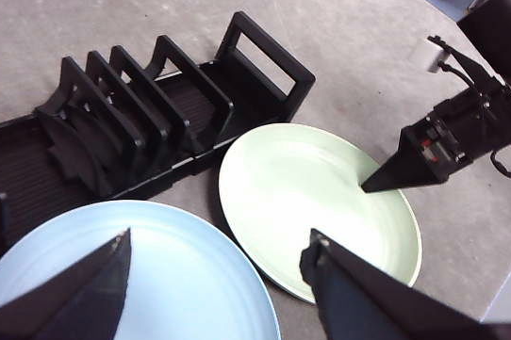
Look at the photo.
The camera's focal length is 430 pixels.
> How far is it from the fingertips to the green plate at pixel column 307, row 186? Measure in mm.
324 mm
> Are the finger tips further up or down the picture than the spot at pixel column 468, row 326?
up
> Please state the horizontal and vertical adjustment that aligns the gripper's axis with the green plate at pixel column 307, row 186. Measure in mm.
91 mm to the right, then 111 mm down
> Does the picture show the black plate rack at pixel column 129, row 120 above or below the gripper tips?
above
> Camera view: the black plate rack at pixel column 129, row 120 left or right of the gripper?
left
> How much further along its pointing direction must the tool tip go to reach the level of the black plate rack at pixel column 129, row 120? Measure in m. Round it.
0.22 m
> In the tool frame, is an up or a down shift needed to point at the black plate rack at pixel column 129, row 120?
down
